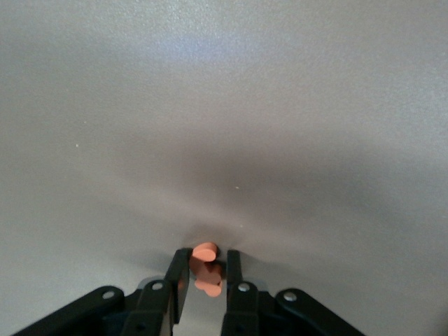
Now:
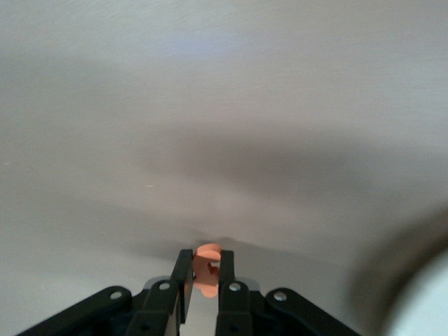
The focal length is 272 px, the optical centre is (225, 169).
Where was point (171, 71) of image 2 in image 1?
[293, 58]
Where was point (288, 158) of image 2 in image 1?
[410, 174]
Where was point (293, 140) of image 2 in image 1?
[421, 153]
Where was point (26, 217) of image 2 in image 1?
[88, 208]
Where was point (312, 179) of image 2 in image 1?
[433, 201]
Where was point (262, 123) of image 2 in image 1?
[387, 130]
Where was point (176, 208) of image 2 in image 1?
[266, 218]
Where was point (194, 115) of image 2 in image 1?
[309, 113]
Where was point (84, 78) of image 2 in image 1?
[187, 56]
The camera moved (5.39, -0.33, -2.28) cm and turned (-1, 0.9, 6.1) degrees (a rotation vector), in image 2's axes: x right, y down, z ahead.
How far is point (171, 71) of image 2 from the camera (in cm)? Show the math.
Same point in image 1: (293, 58)
Lens distortion: small
Without the rotation = (293, 58) rotated by (1, -0.9, -6.1) degrees = (277, 46)
Parallax in x = 277 - 171 = 106 px
Pixels from centre = 277 - 225 = 52 px
Depth = (focal length * move right - pixels from centre * move ahead) / parallax = (272 * 5.39 - 52 * (-2.28)) / 106 = (1466.08 - (-118.56)) / 106 = 1584.64 / 106 = 14.9 cm
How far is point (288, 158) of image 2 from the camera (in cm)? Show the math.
Same point in image 1: (410, 174)
Lens distortion: small
Without the rotation = (410, 174) rotated by (1, -0.9, -6.1) degrees = (403, 150)
Parallax in x = 403 - 288 = 115 px
Pixels from centre = 403 - 225 = 178 px
Depth = (focal length * move right - pixels from centre * move ahead) / parallax = (272 * 5.39 - 178 * (-2.28)) / 115 = (1466.08 - (-405.84)) / 115 = 1871.92 / 115 = 16.3 cm
